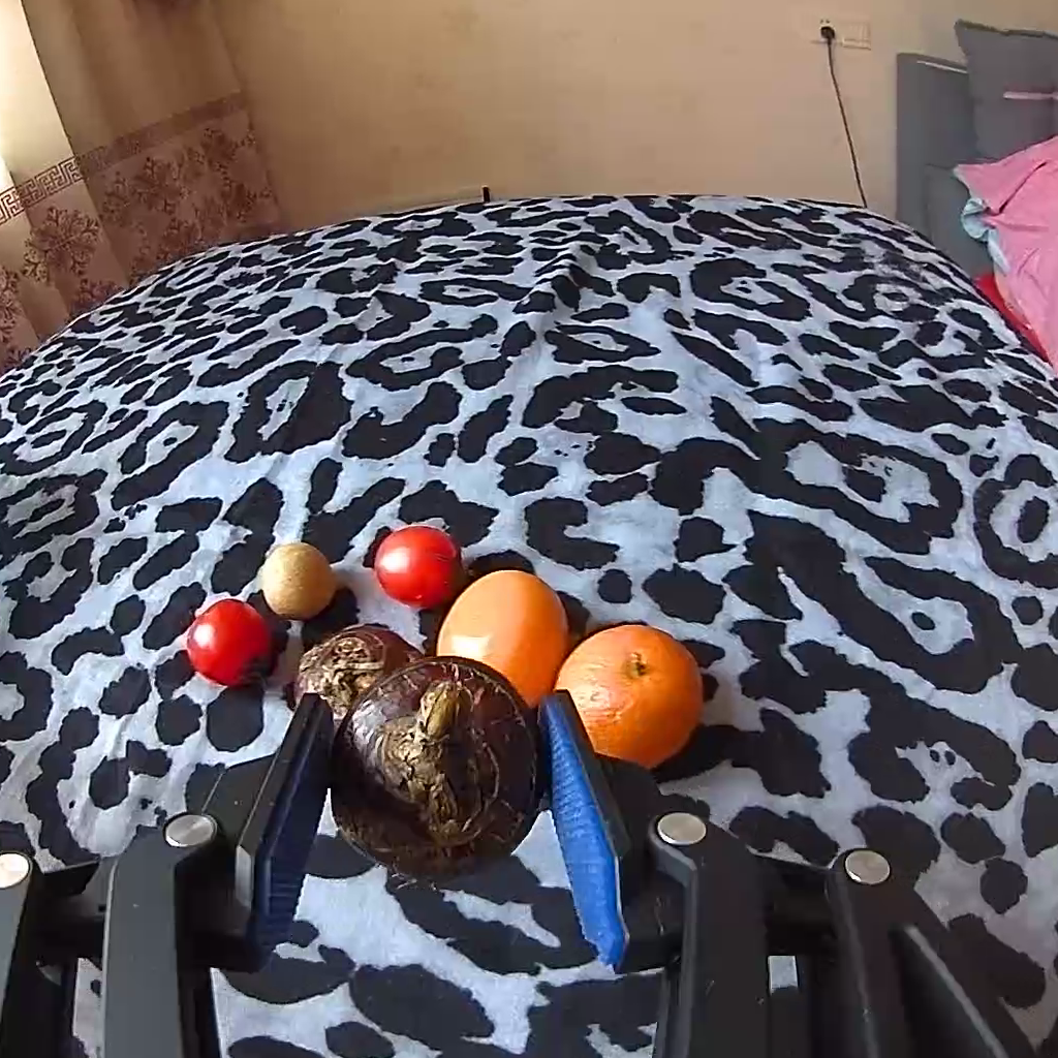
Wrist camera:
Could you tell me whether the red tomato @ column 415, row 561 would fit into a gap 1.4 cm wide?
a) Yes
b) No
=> b) No
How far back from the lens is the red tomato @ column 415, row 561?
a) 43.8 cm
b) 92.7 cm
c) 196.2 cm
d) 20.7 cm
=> d) 20.7 cm
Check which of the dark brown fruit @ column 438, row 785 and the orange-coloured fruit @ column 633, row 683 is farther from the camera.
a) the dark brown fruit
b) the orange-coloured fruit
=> b) the orange-coloured fruit
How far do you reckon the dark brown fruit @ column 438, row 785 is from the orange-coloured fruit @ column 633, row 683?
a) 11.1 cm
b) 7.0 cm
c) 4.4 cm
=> b) 7.0 cm
